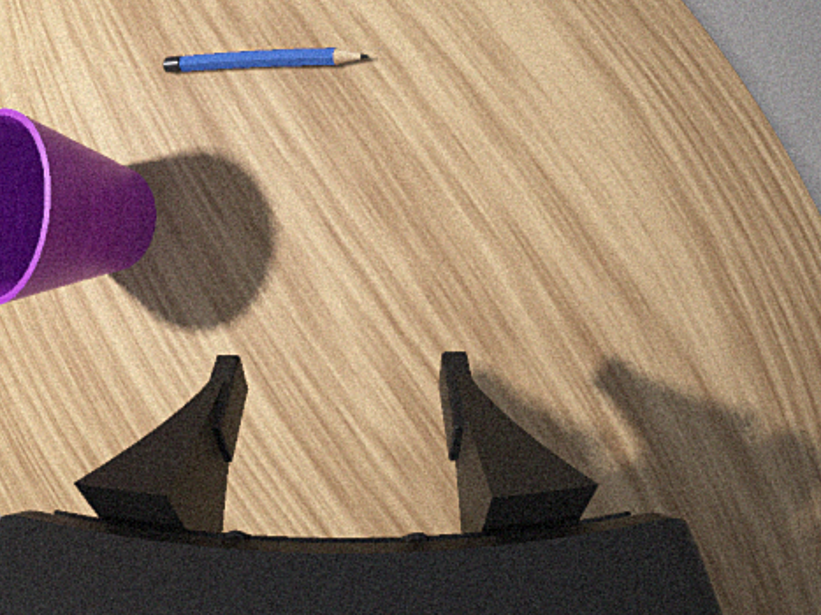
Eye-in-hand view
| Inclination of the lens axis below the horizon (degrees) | 82 |
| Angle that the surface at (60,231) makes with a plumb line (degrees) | 8 |
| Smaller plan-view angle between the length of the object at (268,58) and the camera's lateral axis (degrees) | 5 |
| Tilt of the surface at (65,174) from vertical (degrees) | 8 |
